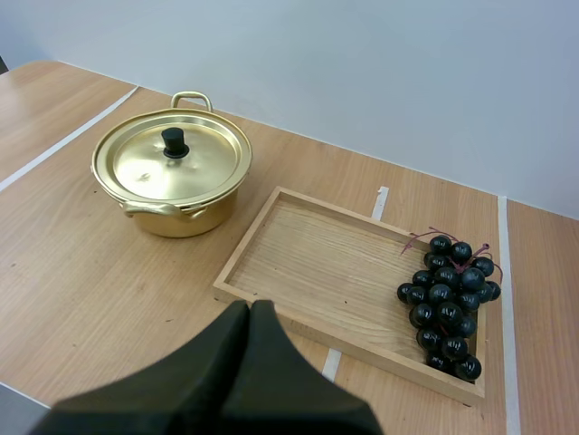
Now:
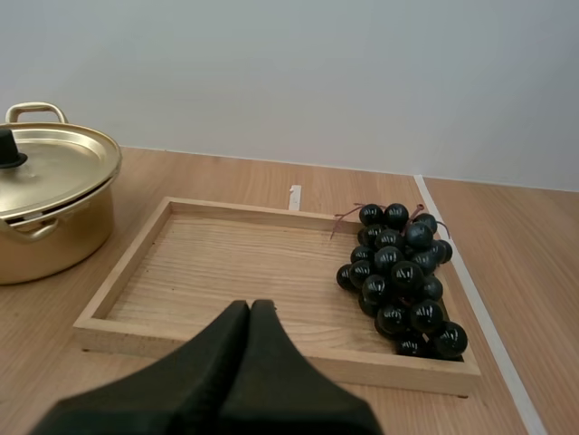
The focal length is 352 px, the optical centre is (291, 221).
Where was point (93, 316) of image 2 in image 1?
[224, 281]
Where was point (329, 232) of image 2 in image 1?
[402, 244]
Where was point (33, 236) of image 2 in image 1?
[193, 216]
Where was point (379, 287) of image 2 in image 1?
[426, 314]
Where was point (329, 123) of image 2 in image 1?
[429, 136]
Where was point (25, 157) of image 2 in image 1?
[188, 149]
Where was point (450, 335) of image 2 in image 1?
[469, 366]
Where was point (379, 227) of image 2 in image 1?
[443, 259]
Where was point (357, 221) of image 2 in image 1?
[428, 244]
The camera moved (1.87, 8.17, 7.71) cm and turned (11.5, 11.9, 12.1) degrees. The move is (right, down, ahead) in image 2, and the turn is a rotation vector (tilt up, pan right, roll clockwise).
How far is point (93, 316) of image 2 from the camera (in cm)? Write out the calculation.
Match in image 1: (224, 281)
Lens distortion: small
Corrected for the turn = (224, 281) rotated by (-11.5, -11.9, -12.1) degrees = (162, 387)
Parallax in y = 387 - 316 = 71 px
Pixels from centre = 387 - 221 = 166 px
Depth = (focal length · move down - pixels from centre · move ahead) / parallax = (352 · 8.17 - 166 · 7.71) / 71 = (2875.84 - 1279.86) / 71 = 1595.98 / 71 = 22.5 cm
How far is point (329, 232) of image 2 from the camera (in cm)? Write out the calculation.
Match in image 1: (402, 244)
Lens distortion: small
Corrected for the turn = (402, 244) rotated by (-11.5, -11.9, -12.1) degrees = (337, 298)
Parallax in y = 298 - 232 = 66 px
Pixels from centre = 298 - 221 = 77 px
Depth = (focal length · move down - pixels from centre · move ahead) / parallax = (352 · 8.17 - 77 · 7.71) / 66 = (2875.84 - 593.67) / 66 = 2282.17 / 66 = 34.6 cm
